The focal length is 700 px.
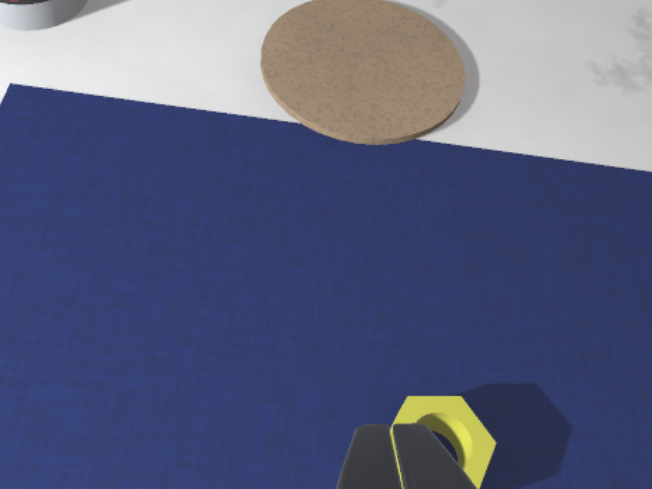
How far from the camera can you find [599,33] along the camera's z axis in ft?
1.26

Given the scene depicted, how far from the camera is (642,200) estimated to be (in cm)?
31.9

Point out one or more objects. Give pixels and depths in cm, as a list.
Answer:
- nut (454,429): 23.8 cm
- coaster (362,69): 34.0 cm

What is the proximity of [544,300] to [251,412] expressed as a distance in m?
0.13

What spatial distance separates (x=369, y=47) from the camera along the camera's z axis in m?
0.35

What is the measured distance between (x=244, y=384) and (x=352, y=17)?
0.676 feet

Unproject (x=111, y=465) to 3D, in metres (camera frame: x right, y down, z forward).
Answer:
(-0.070, 0.072, 0.227)

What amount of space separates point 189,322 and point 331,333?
5.3 cm

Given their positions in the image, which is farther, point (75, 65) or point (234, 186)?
point (75, 65)

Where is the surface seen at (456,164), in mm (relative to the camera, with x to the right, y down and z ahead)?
(59, -36, 319)

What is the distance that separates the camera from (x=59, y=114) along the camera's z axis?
0.31m

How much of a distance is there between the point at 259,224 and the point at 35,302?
91 mm

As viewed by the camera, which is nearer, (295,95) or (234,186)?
(234,186)

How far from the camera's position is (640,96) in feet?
1.18

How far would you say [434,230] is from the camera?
11.66 inches

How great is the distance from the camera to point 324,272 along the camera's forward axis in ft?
0.91

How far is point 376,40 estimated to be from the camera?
354mm
